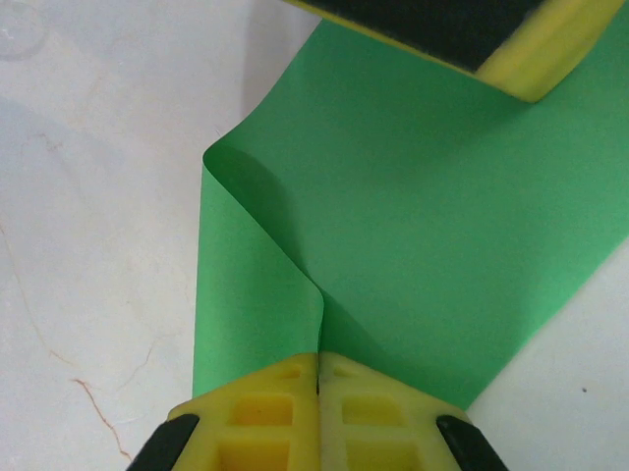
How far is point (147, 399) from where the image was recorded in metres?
0.124

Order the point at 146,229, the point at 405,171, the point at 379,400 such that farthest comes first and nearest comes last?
the point at 146,229 > the point at 405,171 > the point at 379,400

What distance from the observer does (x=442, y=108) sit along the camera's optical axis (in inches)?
3.77

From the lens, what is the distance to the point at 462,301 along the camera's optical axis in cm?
8.5

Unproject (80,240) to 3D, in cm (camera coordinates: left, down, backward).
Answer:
(9.5, 0.2, -15.7)

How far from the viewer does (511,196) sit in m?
0.085

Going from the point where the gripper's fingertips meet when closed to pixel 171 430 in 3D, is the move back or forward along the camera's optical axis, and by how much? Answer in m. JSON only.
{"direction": "back", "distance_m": 0.034}

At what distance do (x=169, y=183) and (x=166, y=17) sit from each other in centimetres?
7.6

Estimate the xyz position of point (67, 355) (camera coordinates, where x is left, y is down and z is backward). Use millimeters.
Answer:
(94, 46, -147)

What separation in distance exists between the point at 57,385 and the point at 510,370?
15.7 centimetres

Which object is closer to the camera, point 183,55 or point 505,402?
point 505,402

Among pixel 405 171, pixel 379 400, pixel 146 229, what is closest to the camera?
pixel 379 400

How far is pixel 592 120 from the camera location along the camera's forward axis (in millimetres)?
80

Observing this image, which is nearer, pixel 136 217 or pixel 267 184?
pixel 267 184

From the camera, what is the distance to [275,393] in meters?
0.071

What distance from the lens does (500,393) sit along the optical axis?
0.079 m

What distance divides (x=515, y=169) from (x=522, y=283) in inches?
0.99

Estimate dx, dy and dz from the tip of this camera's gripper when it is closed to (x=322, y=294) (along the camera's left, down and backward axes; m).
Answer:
(-0.001, -0.018, -0.007)

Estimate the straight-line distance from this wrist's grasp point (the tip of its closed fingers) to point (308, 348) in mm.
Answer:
8

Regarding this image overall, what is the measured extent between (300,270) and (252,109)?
57 mm

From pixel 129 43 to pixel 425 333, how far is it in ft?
0.561

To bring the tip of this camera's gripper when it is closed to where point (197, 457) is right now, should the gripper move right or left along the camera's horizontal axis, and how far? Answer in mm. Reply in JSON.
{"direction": "left", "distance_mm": 18}

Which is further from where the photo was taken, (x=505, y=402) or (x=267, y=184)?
(x=267, y=184)

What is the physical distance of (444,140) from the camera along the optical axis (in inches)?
3.70

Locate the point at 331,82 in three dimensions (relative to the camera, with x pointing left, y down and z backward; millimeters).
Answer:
(-6, -45, -113)

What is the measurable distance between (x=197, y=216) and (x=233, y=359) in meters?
0.048

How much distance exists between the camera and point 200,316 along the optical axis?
120 millimetres
